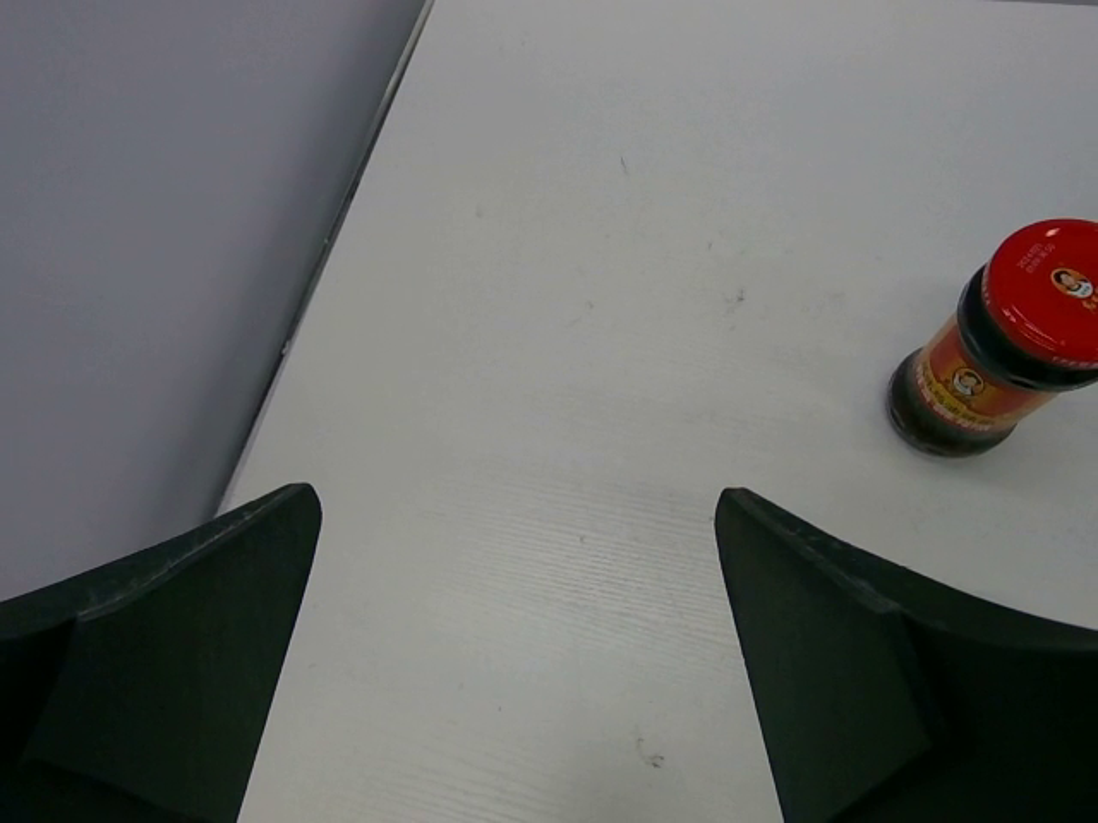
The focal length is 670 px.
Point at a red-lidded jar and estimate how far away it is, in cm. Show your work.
Position in the image: (1019, 343)
Opposite edges: (960, 296), (1067, 390)
Apparent span = sqrt((1067 - 960)^2 + (390 - 296)^2) = 142 px
Physical span: about 5.6 cm
Distance = focal length * physical span / apparent span = 670 * 5.6 / 142 = 26.4 cm
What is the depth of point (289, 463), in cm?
42.6
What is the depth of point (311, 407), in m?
0.438
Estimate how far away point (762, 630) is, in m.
0.119
